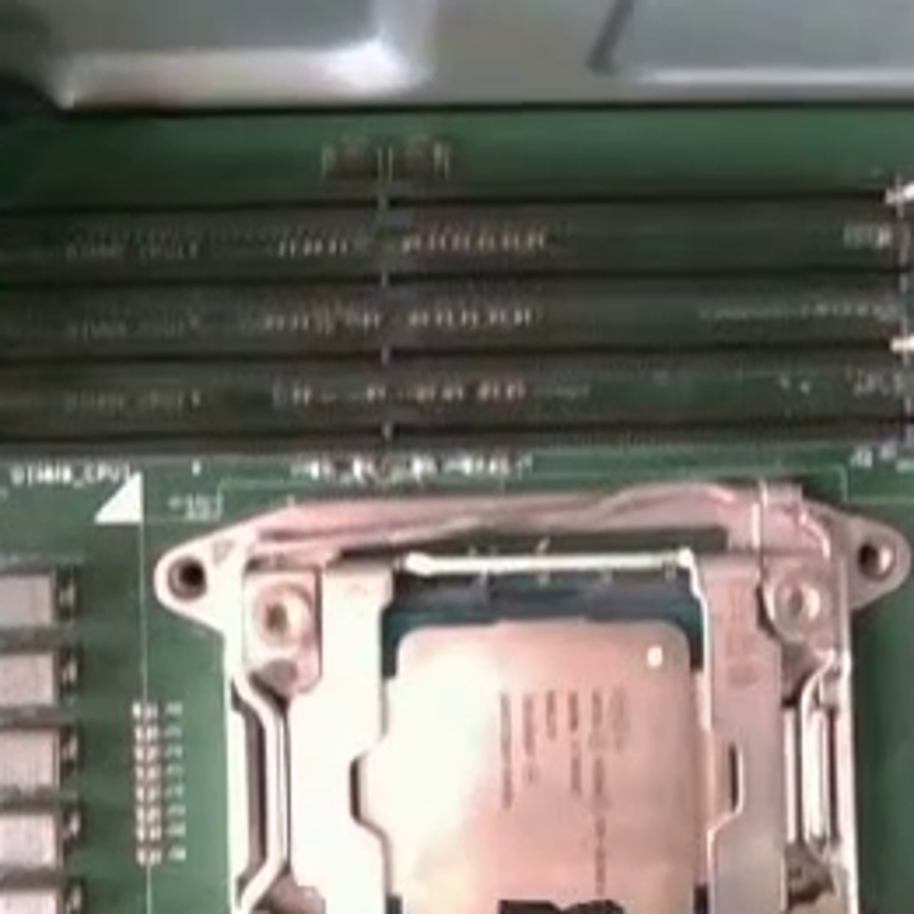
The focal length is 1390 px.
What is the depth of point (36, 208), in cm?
18.9
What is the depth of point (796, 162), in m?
0.192
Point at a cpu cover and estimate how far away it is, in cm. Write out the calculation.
Location: (765, 737)
Endpoints: (229, 779), (848, 749)
Apparent span = sqrt((848 - 229)^2 + (779 - 749)^2) = 620 px
Actual span ≈ 8.2 cm
Distance = focal length * actual span / apparent span = 1390 * 8.2 / 620 = 18.4 cm
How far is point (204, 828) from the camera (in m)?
0.188
